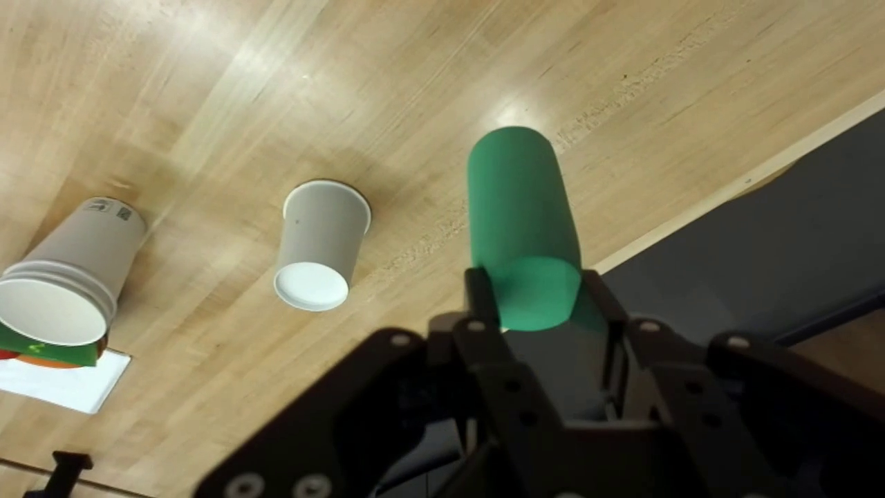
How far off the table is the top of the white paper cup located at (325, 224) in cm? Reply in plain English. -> Its top is 9.2 cm up.
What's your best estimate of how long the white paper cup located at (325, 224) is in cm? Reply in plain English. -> around 11.3 cm
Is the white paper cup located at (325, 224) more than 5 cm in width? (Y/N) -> Y.
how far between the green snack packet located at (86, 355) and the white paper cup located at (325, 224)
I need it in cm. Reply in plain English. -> ~27.7 cm
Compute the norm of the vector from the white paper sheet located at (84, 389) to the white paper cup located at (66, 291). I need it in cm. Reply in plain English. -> Estimated: 37.3 cm.
